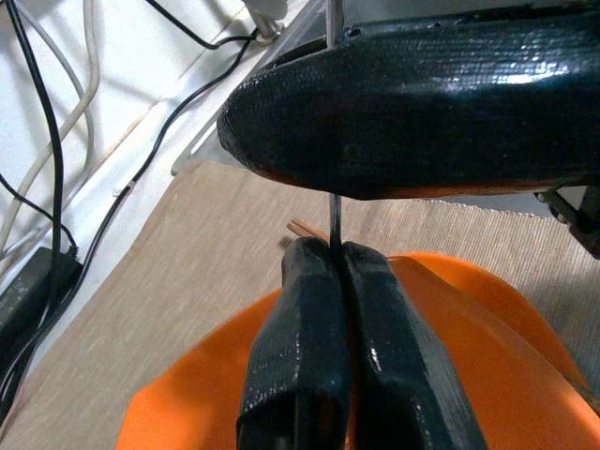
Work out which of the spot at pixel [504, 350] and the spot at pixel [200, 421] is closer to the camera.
The spot at pixel [504, 350].
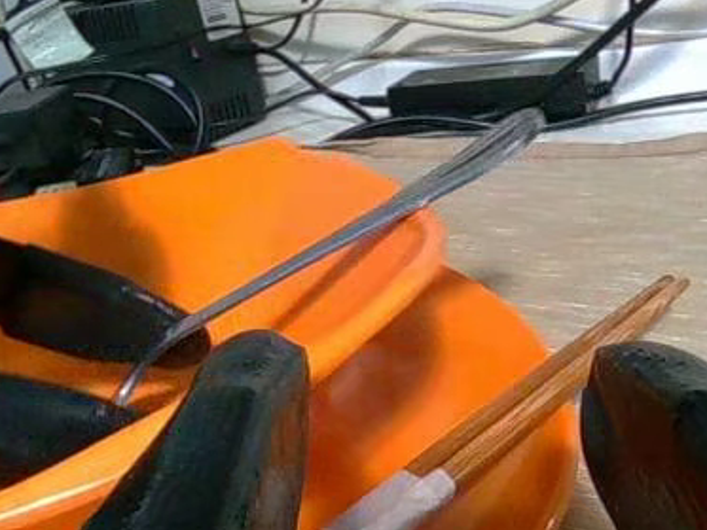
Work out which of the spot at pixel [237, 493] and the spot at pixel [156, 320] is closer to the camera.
The spot at pixel [237, 493].
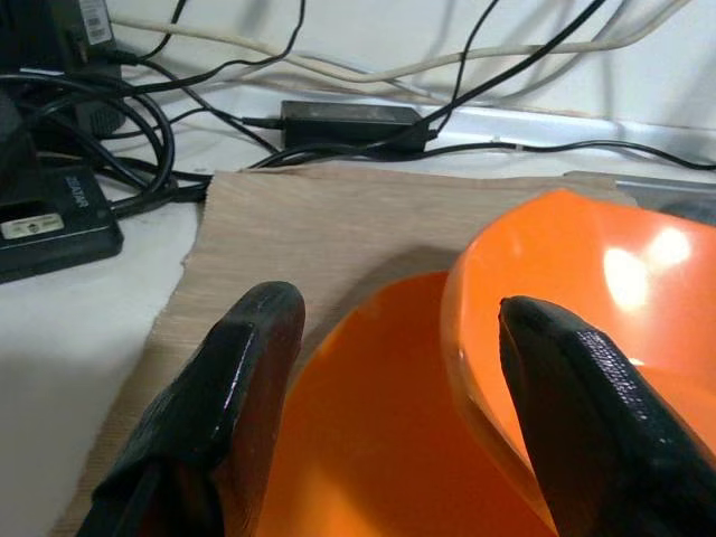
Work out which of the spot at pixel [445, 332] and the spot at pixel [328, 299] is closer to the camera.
The spot at pixel [445, 332].
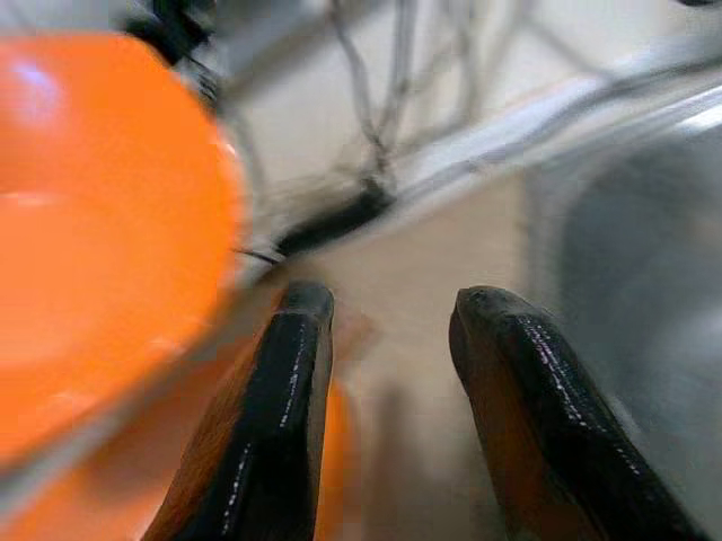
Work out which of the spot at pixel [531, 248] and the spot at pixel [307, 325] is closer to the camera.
The spot at pixel [307, 325].
